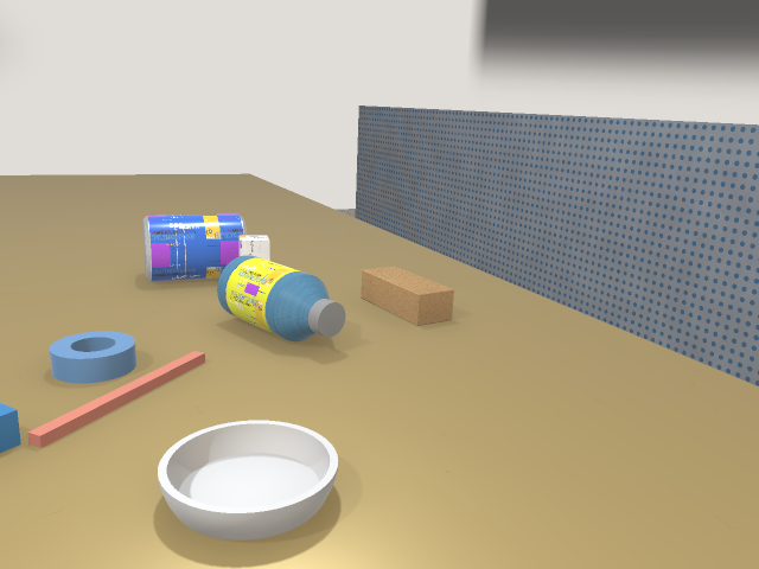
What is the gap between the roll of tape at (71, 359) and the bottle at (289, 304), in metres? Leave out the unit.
0.101

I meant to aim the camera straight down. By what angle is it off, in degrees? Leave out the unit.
75

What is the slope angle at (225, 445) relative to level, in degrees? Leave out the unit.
70

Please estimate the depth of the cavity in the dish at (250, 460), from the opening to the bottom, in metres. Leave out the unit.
0.016

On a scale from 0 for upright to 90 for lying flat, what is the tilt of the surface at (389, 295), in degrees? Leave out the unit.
0

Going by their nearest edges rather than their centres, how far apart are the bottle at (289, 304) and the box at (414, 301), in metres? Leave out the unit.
0.087

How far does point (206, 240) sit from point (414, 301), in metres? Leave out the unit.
0.253

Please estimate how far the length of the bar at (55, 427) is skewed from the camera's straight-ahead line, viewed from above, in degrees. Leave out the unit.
23

